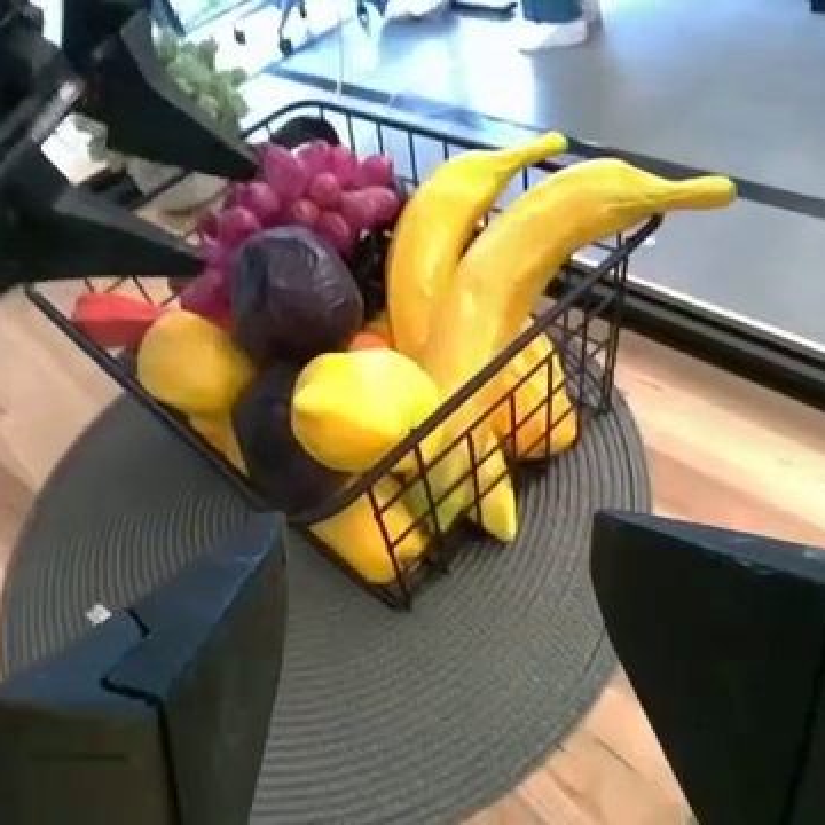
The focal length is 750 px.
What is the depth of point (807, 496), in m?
0.35
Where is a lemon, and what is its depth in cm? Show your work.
Pixel: (360, 402)
Edge pixels: (303, 448), (405, 358)
Apparent span = √((405 − 303)² + (448 − 358)²) = 136 px
Physical span ≈ 5.1 cm
Distance from the camera = focal length × physical span ÷ apparent span = 750 × 5.1 ÷ 136 = 28.1 cm
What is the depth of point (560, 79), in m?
2.56
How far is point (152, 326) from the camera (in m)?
0.37
